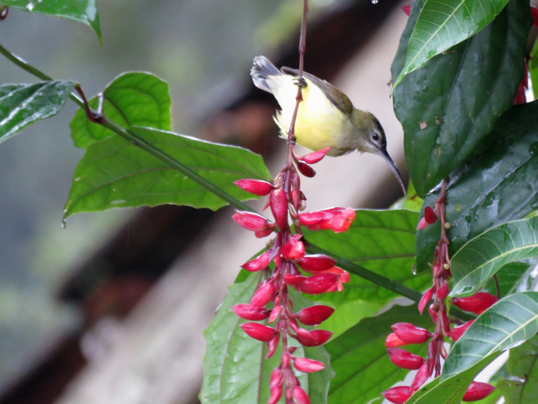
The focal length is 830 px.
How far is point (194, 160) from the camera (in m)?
0.32
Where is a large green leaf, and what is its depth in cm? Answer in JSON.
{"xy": [154, 176], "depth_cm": 31.7}
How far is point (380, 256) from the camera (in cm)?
31.1
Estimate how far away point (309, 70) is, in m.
0.44
